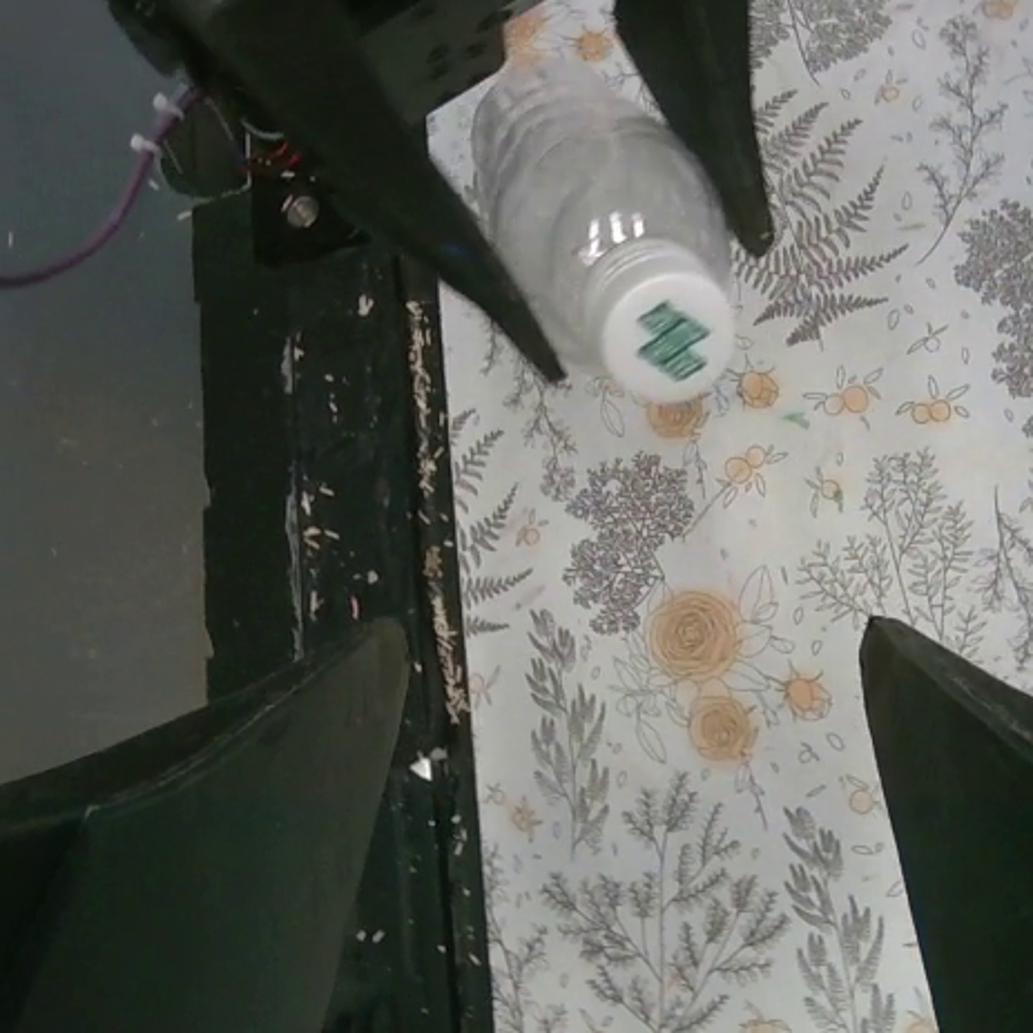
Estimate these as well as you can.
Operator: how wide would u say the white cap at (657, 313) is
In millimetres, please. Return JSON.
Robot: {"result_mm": 27}
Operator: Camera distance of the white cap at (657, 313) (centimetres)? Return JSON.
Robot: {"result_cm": 17.7}
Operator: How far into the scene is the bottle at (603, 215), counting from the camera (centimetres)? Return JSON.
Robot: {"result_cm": 20.0}
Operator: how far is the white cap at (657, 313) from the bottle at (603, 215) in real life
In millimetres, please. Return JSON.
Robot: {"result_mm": 38}
